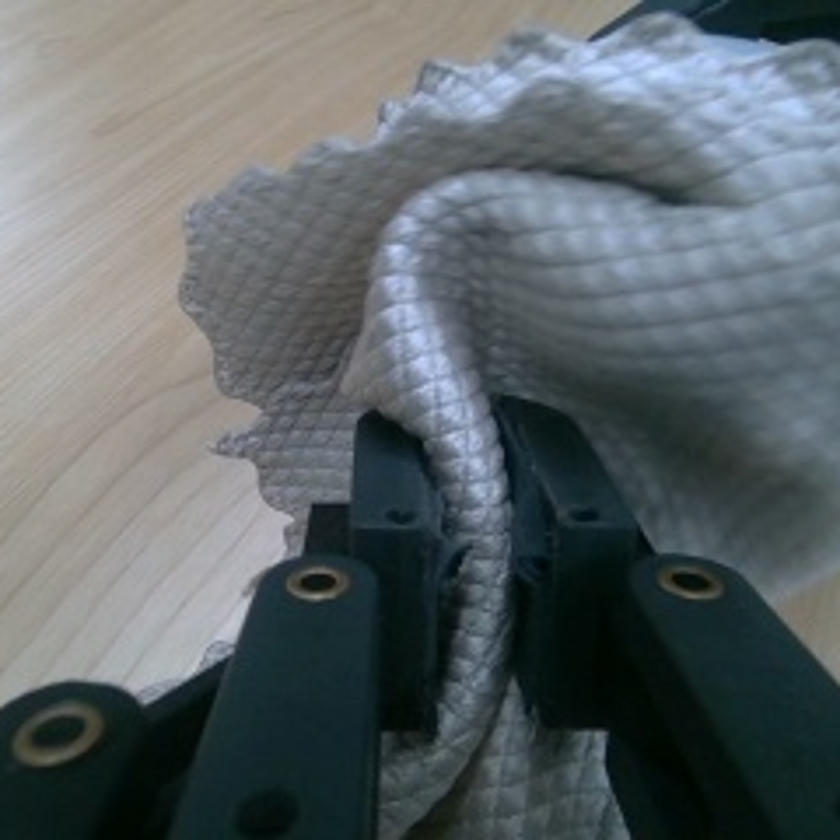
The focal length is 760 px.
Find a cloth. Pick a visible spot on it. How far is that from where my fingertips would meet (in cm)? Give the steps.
Where the fingertips would meet: pixel (446, 470), depth ≈ 11.4 cm
Cloth: pixel (645, 232), depth ≈ 10.2 cm
Forward = object depth - fingertip depth = 10.2 - 11.4 = -1.2 cm
Right of the fingertips ≈ 2.6 cm
Down from the fingertips ≈ -3.3 cm
Distance = √(forward² + right² + down²) = √((-1.2)² + 2.6² + (-3.3)²) = 4.4 cm
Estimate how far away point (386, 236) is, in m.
0.094
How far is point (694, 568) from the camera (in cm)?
7.3
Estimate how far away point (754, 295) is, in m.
0.096
